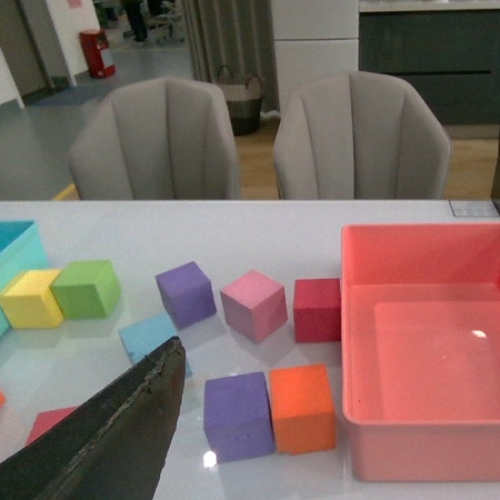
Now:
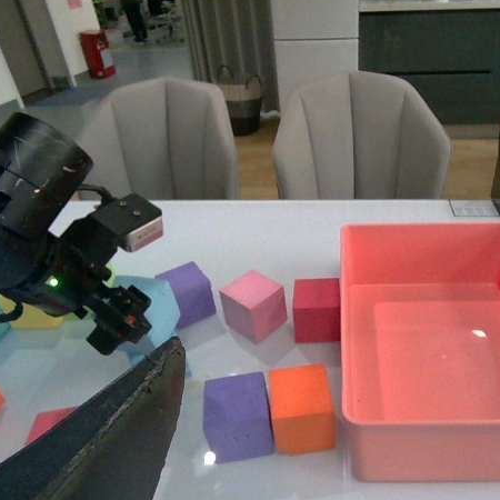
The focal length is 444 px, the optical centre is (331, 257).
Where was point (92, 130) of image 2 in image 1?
[93, 130]
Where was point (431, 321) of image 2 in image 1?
[431, 321]
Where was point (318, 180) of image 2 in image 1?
[318, 180]
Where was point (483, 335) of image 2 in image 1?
[483, 335]
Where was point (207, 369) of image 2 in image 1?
[207, 369]
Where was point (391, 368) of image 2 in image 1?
[391, 368]
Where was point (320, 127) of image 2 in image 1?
[320, 127]
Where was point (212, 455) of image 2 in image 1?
[213, 454]
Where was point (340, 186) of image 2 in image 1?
[340, 186]
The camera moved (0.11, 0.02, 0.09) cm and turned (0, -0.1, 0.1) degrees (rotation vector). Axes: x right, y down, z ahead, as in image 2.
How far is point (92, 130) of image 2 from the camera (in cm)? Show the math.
Same point in image 1: (93, 130)
Lens distortion: small
With the camera's turn undone = (93, 130) rotated by (0, 0.1, -0.1) degrees = (94, 131)
Disparity in x = 94 - 92 = 2 px, too small to triangulate
Estimated depth: about 112.5 cm
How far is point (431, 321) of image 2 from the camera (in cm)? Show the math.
Same point in image 1: (431, 321)
Lens distortion: small
With the camera's turn undone = (431, 321) rotated by (0, 0.1, -0.1) degrees = (432, 321)
Disparity in x = 432 - 431 = 1 px, too small to triangulate
Estimated depth: about 59.8 cm
